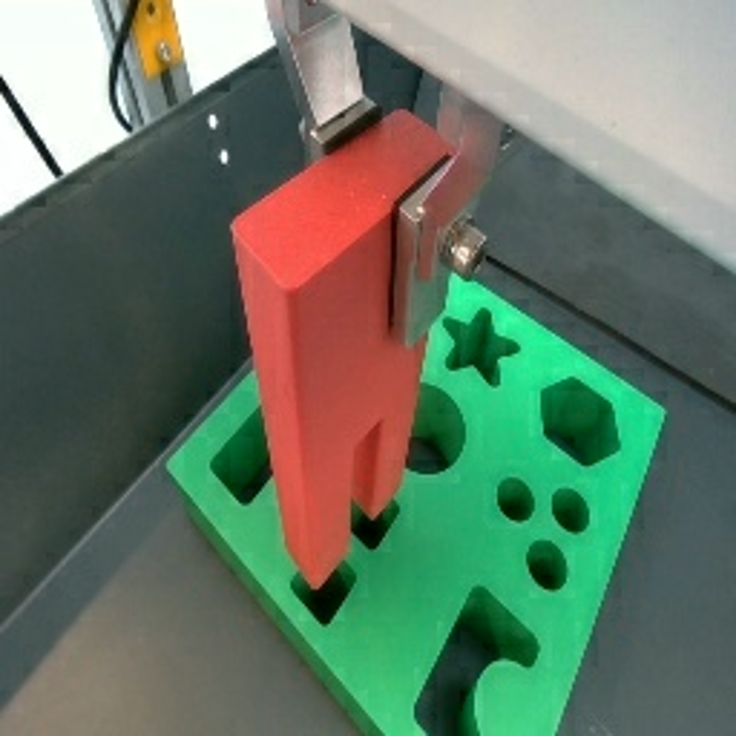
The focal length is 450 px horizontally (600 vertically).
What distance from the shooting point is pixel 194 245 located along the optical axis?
31.7cm

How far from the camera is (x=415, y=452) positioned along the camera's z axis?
0.331m

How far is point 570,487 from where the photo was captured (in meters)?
0.267

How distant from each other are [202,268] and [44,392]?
11.6cm

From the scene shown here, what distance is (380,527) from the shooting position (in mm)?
281

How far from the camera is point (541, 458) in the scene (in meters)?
0.276

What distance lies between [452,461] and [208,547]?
172 millimetres

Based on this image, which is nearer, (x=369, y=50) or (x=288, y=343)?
(x=288, y=343)

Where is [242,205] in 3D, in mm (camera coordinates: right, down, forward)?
(-89, -93, 341)

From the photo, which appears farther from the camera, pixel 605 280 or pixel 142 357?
pixel 605 280

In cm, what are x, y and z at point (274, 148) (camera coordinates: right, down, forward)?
(-6.7, -13.0, 35.2)

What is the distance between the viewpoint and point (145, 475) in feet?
1.056

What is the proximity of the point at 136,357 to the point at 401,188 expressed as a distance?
24.8cm

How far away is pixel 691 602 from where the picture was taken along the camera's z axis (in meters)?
0.284

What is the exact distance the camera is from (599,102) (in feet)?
0.218

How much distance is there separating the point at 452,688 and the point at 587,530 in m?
0.103

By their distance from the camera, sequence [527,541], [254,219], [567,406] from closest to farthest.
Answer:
[254,219] < [527,541] < [567,406]

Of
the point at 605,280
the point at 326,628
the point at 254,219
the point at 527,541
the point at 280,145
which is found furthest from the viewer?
the point at 605,280

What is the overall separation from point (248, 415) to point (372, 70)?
0.895 feet

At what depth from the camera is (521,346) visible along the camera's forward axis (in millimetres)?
320

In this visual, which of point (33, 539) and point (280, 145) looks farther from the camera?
point (280, 145)

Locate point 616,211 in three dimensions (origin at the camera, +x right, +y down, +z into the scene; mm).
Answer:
(222, -101, 383)

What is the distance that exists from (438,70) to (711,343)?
0.382m
